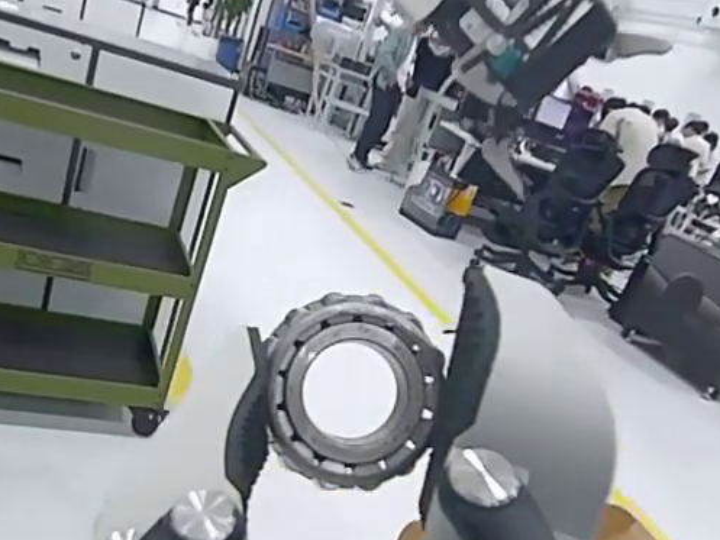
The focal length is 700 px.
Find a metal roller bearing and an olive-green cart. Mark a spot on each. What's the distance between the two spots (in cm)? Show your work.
Metal roller bearing: pixel (326, 466), depth ≈ 12.6 cm
Olive-green cart: pixel (31, 296), depth ≈ 188.3 cm
Difference across the image ≈ 79.8 cm
Depth difference = 188.3 - 12.6 = 175.7 cm
Straight-line distance = √(difference across the image² + depth difference²) = √(79.8² + 175.7²) = 193.0 cm
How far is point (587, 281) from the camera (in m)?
4.45
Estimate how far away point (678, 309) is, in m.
3.65
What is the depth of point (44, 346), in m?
1.75
